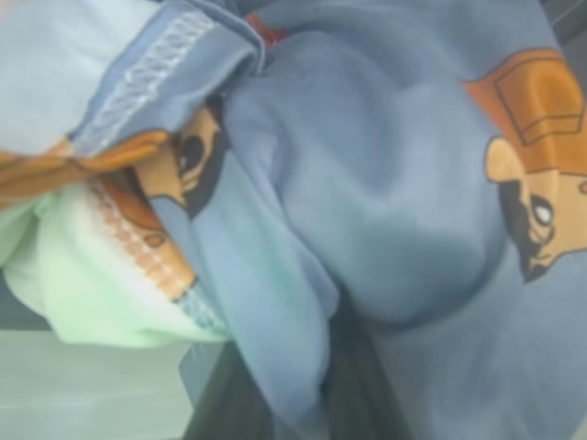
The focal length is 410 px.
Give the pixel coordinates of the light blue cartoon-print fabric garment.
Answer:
(393,221)

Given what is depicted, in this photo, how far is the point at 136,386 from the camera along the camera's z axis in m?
0.18

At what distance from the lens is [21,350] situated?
0.470ft

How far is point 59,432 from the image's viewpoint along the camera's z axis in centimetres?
16.3

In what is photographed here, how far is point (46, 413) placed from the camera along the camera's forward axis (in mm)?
161
